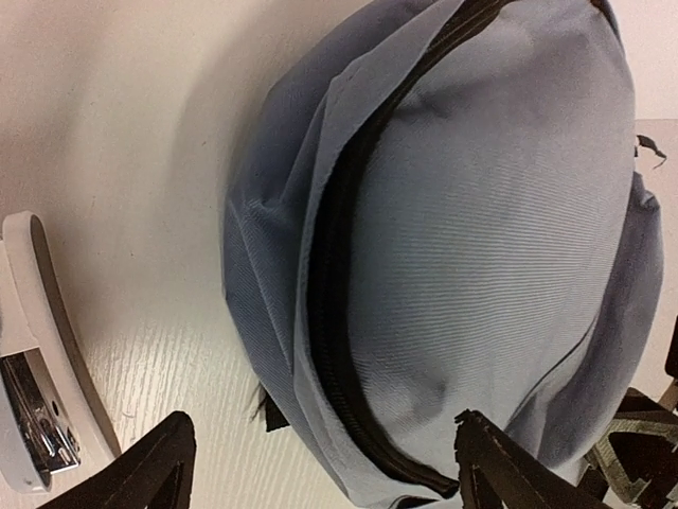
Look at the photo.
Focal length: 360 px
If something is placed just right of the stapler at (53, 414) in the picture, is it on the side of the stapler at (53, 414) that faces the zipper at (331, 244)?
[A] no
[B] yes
B
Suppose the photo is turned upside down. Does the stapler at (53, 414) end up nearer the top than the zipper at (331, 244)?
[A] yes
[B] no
A
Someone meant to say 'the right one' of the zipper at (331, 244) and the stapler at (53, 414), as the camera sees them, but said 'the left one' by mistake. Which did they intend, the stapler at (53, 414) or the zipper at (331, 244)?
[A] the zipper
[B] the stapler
A
